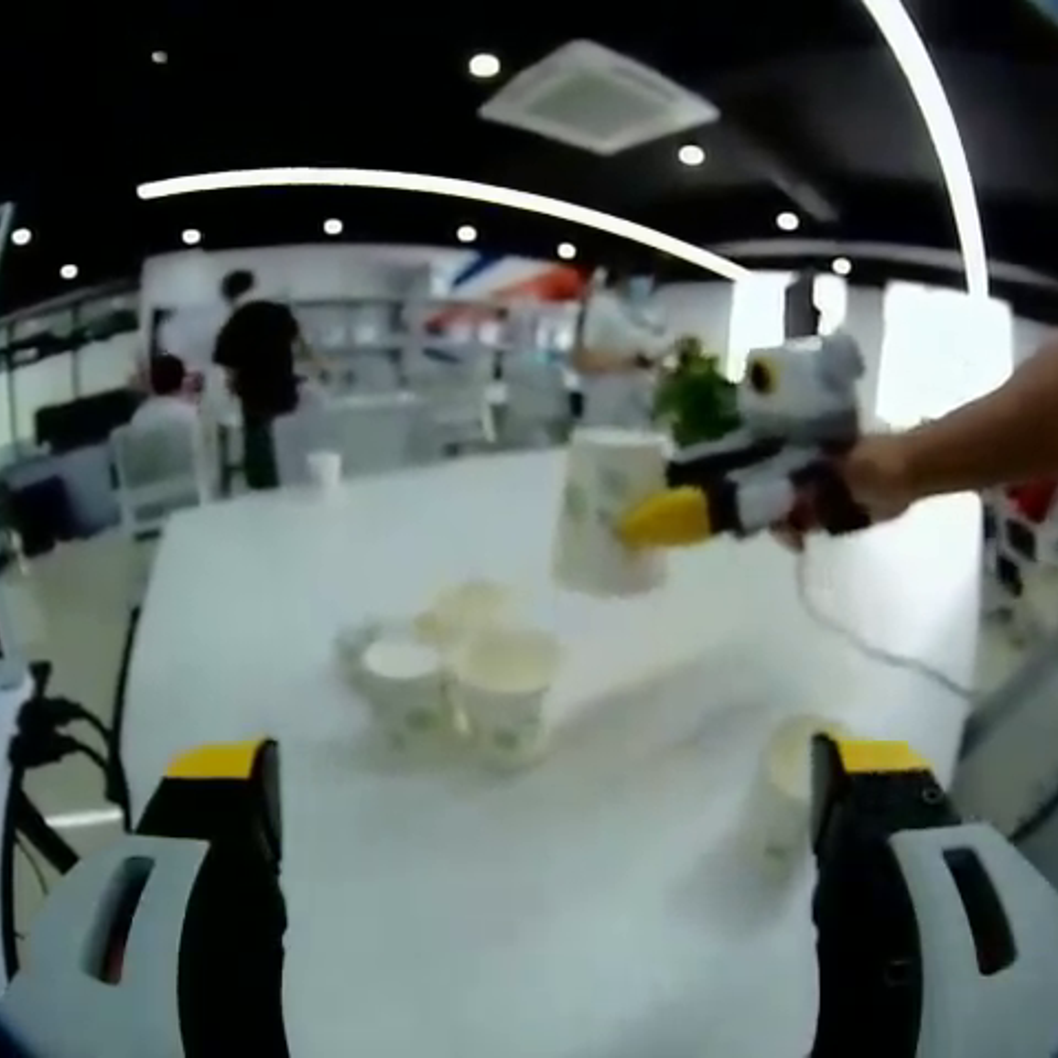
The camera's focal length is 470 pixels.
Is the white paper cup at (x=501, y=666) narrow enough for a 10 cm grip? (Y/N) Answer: Y.
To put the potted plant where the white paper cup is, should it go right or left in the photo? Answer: Left.
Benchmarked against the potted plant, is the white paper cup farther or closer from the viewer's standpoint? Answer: Closer.
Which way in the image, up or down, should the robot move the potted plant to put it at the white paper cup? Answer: Down.
